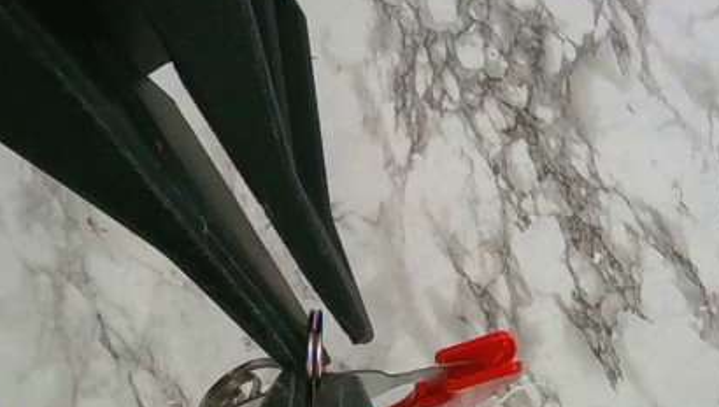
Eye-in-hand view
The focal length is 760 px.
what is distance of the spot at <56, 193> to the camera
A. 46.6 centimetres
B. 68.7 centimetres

A.

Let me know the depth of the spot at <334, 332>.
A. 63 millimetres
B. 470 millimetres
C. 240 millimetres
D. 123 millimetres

B.

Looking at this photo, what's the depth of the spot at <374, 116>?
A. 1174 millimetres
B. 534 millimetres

B.

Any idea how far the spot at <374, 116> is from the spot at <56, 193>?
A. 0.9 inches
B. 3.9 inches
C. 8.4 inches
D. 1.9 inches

C.

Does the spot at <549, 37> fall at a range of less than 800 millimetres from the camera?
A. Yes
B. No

A.

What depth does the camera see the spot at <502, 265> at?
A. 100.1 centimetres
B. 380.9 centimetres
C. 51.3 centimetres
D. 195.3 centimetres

C.

